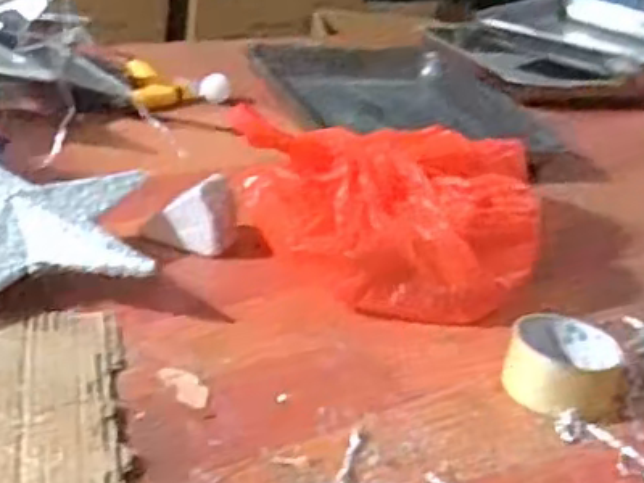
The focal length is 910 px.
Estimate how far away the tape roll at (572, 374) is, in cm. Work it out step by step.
Opposite edges: (501, 367), (626, 367)
True span ≈ 9.4 cm
Apparent span = 626 - 501 = 125 px
Distance = focal length * true span / apparent span = 910 * 9.4 / 125 = 68.4 cm
